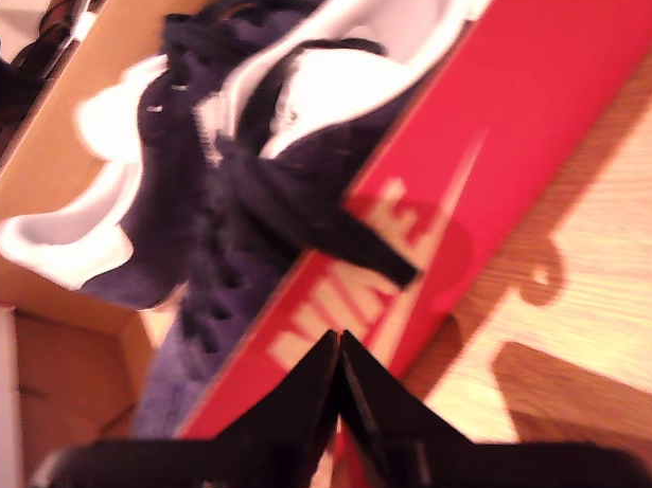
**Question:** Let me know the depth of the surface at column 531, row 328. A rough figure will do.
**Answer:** ~7 inches

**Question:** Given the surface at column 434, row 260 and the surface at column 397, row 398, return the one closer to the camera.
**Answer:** the surface at column 397, row 398

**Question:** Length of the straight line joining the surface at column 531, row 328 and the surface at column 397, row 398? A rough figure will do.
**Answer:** ~4 inches

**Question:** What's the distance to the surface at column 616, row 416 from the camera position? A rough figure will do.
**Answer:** ~6 inches

